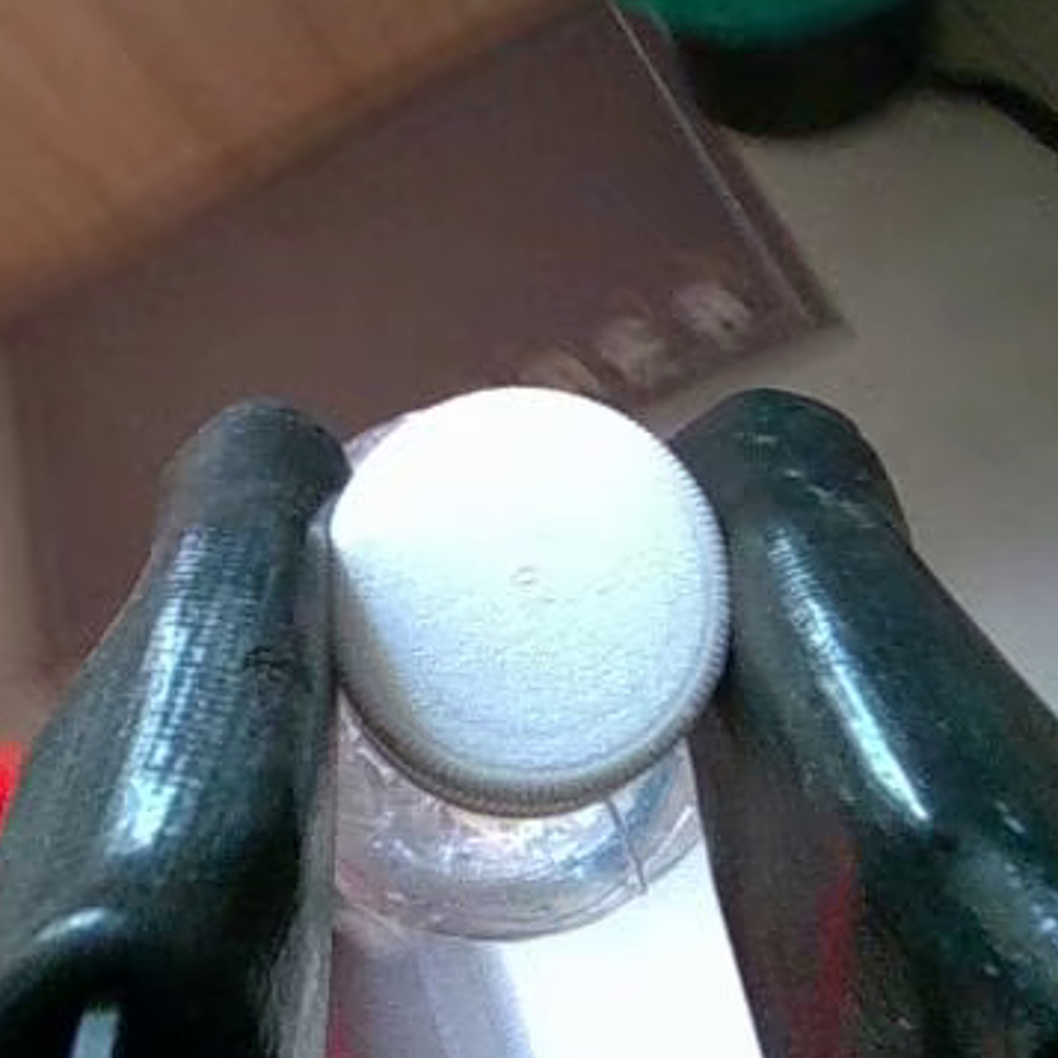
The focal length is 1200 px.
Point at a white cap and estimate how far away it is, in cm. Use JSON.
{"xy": [526, 549], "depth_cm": 8.1}
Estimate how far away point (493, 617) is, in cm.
7.9
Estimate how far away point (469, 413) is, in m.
0.090
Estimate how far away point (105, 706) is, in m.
0.063
